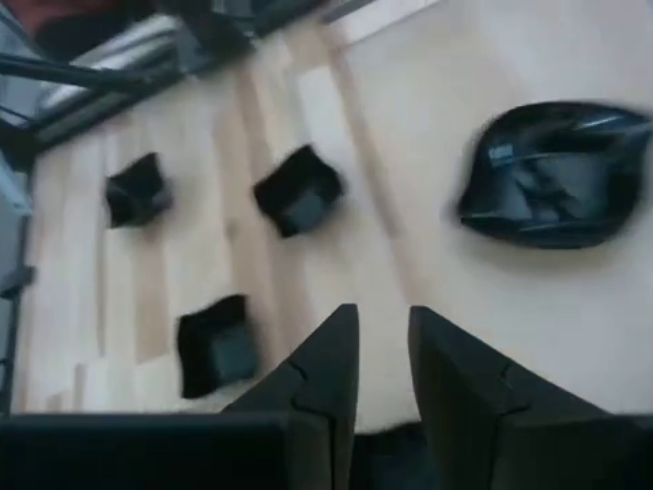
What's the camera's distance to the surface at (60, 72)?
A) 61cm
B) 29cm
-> A
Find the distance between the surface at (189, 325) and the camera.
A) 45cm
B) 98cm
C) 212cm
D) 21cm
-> A
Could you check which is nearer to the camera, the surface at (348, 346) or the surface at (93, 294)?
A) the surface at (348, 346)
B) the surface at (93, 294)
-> A
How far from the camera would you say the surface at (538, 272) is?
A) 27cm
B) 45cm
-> A
